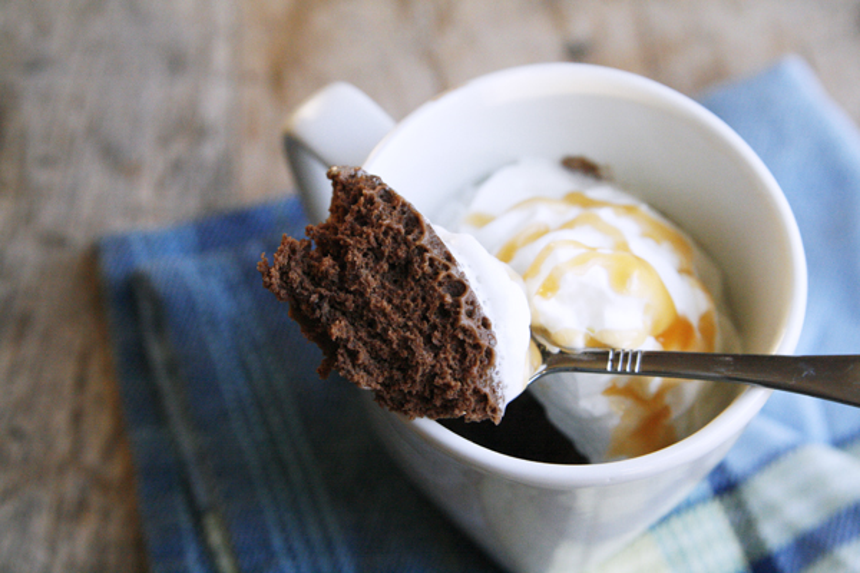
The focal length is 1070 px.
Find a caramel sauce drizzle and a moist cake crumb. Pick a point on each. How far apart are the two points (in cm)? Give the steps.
Caramel sauce drizzle: at (624, 281), depth ≈ 20.8 cm
Moist cake crumb: at (387, 305), depth ≈ 18.6 cm
Difference in the image plane ≈ 4.5 cm
Depth difference = 20.8 − 18.6 = 2.2 cm
Straight-line distance = √(difference in the image plane² + depth difference²) = √(4.5² + 2.2²) = 5.0 cm
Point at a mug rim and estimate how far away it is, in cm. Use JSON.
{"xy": [717, 423], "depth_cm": 18.8}
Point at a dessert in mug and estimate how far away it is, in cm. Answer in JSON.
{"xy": [605, 298], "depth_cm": 20.6}
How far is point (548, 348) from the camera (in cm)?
20.5
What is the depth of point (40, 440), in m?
0.283
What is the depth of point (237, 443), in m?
0.266
